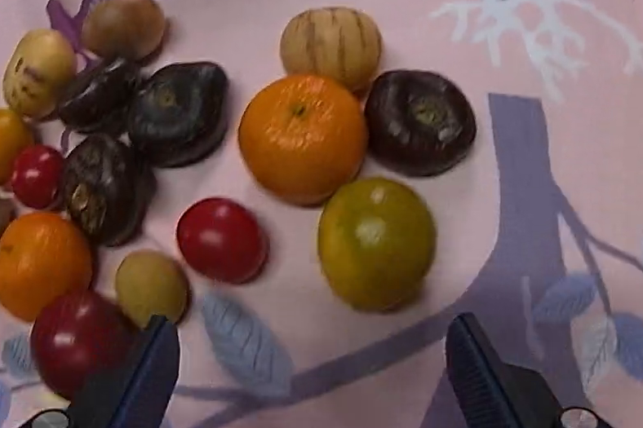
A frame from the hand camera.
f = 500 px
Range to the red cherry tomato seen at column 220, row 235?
16.9 centimeters from the camera.

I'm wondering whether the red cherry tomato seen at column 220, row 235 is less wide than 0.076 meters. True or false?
true

